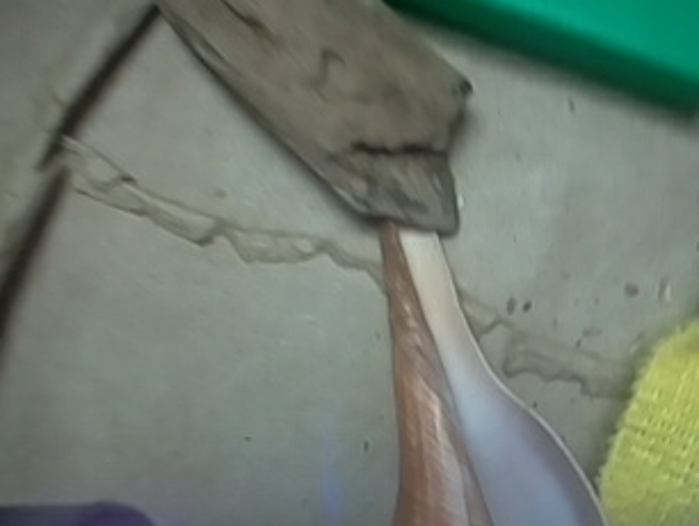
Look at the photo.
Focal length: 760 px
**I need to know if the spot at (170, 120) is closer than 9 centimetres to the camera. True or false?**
false

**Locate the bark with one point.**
(293, 53)

